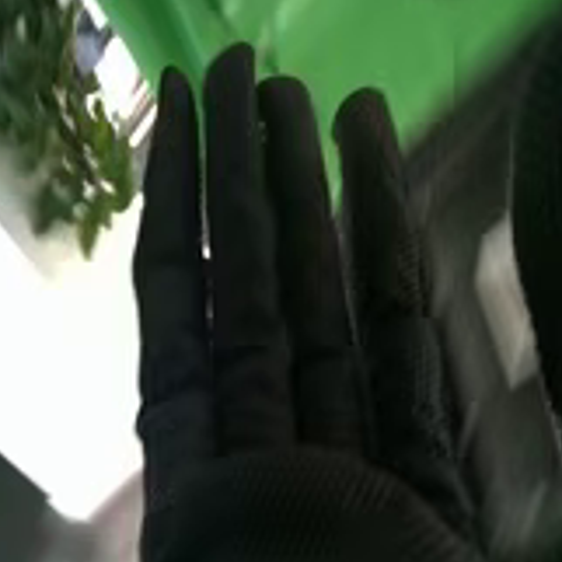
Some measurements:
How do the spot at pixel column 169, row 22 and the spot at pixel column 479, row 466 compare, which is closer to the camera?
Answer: spot at pixel column 169, row 22
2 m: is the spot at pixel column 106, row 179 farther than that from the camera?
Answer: yes
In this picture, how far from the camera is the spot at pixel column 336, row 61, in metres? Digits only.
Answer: 1.4
